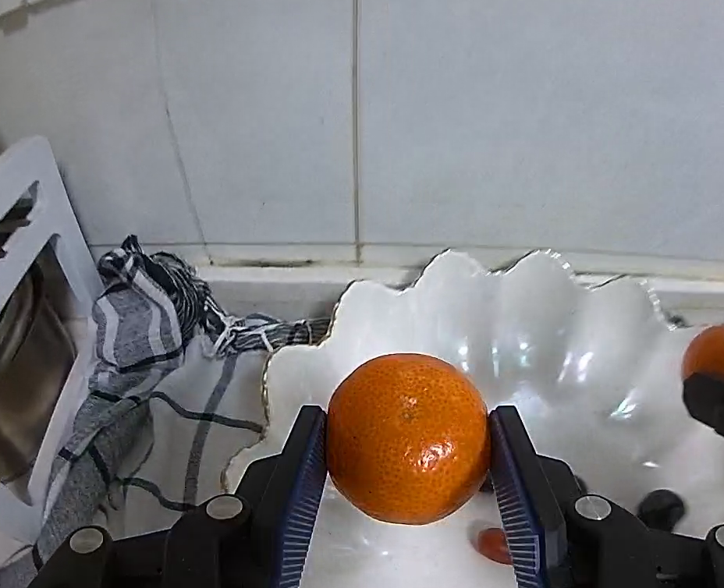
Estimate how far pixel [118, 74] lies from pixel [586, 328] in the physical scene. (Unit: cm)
32.2 cm.

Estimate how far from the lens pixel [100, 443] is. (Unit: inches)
9.3 in.

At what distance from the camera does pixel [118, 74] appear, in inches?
9.0 in.

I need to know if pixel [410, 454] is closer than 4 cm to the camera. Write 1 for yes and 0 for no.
0

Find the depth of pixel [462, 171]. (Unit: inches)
10.5 in.

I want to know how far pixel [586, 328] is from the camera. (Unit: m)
0.278 m.

